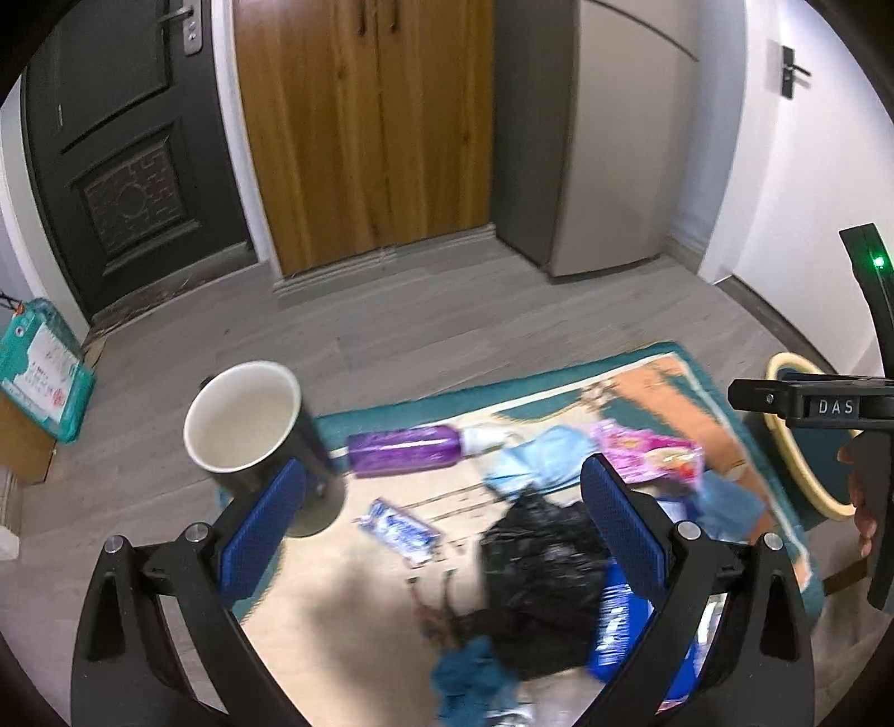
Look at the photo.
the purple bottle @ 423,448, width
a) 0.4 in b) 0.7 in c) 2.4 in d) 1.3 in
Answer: d)
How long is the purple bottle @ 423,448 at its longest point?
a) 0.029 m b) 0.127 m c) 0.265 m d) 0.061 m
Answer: b)
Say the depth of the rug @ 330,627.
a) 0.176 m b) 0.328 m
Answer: a)
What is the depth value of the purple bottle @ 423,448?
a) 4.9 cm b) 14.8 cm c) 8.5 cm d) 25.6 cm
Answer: d)
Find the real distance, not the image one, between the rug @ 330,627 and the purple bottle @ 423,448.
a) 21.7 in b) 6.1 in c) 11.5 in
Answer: b)
